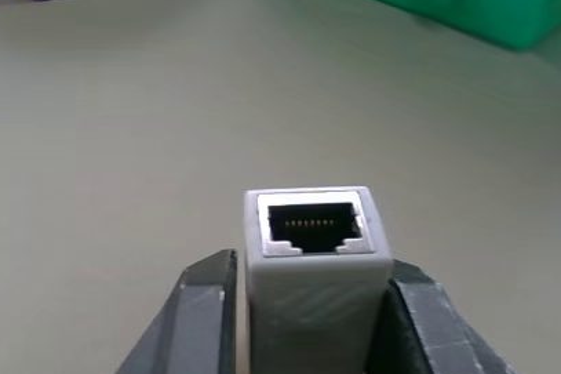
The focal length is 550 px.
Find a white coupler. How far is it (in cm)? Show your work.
Pixel: (314, 287)
Edge pixels: (247, 296), (384, 291)
Apparent span = √((384 - 247)² + (296 - 291)²) = 137 px
Actual span ≈ 1.9 cm
Distance from the camera = focal length × actual span / apparent span = 550 × 1.9 / 137 = 7.6 cm
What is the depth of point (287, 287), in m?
0.076
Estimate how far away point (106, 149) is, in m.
0.150
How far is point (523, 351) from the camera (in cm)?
10.6
